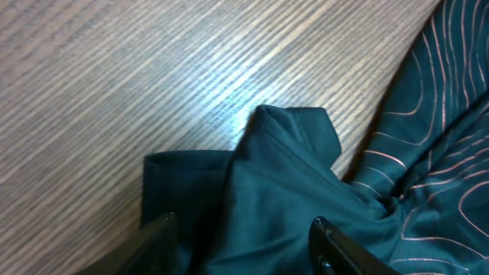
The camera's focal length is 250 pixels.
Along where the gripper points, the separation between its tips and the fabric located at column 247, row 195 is 1.3 inches.
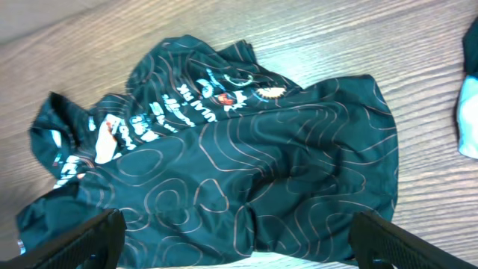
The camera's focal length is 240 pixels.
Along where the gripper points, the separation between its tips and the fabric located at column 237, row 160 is 8.4 inches.
